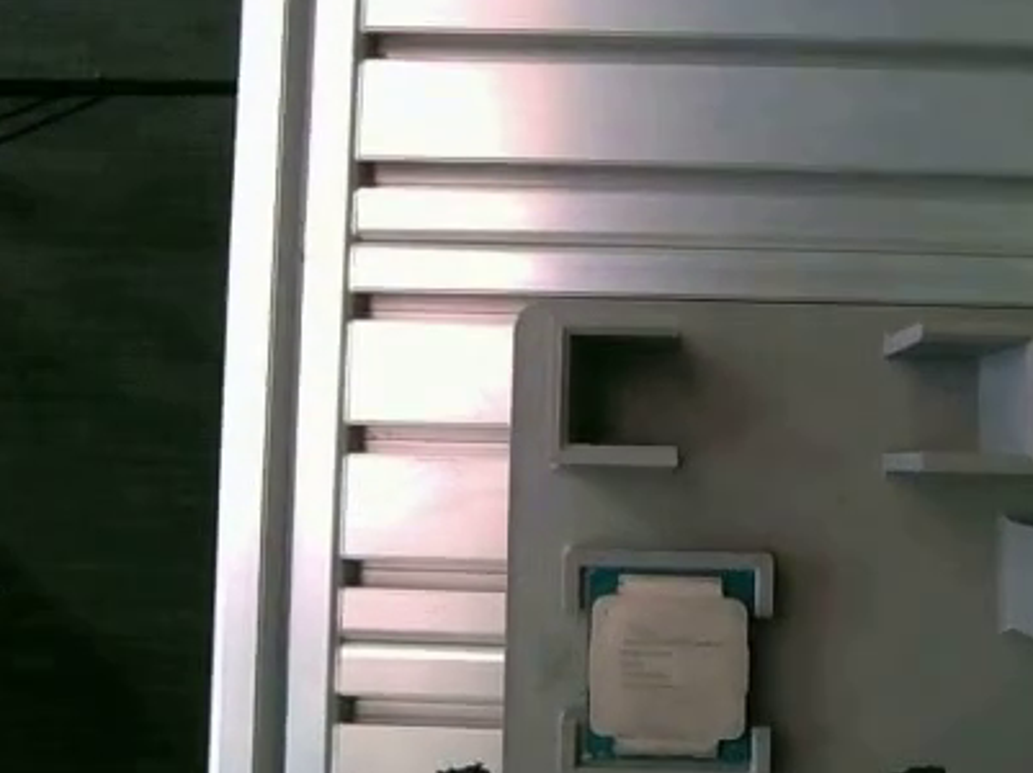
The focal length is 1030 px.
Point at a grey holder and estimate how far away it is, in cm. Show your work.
Position in the image: (995, 367)
Endpoints: (967, 323), (967, 472)
Size in the image = 472 - 323 = 149 px
Physical size ≈ 3.8 cm
Distance from the camera = focal length · physical size / size in the image = 1030 · 3.8 / 149 = 26.3 cm
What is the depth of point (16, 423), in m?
1.16
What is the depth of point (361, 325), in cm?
30.6
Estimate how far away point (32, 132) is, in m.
1.18
